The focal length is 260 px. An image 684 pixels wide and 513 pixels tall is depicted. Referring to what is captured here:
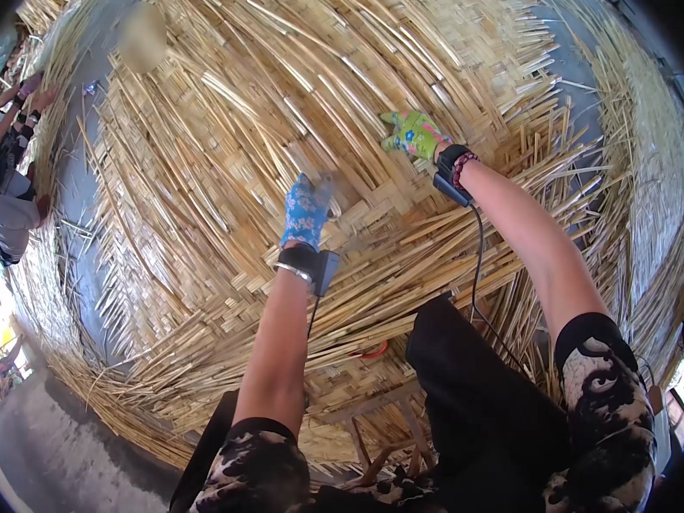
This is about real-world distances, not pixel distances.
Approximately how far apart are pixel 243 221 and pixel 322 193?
21.0 centimetres

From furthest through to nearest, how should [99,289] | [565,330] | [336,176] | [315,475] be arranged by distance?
[315,475]
[99,289]
[336,176]
[565,330]

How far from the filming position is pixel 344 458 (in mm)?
724

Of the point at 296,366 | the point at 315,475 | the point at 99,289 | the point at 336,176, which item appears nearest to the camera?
the point at 296,366

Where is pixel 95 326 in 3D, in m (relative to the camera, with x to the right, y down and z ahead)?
(-0.965, 0.269, 0.658)

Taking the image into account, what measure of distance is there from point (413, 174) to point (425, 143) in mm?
108

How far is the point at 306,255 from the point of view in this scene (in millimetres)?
349

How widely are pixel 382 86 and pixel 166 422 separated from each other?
138.4 centimetres

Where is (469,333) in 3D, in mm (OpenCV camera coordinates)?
(165, 98, 301)

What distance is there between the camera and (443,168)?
32.6 centimetres

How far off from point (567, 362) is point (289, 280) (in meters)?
0.312

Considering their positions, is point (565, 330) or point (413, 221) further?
point (413, 221)

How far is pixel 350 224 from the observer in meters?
0.463

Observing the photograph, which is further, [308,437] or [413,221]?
[308,437]

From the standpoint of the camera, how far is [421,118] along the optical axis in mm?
346

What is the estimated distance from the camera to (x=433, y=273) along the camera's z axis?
45.2cm

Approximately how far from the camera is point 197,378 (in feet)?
1.920

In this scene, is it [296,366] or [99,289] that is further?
[99,289]

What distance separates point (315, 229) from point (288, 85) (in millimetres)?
300

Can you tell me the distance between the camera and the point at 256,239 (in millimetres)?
502

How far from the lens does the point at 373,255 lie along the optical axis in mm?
481

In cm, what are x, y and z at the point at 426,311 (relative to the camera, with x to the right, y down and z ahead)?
(14.0, 8.9, 40.8)

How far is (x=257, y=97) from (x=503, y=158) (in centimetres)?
49.6
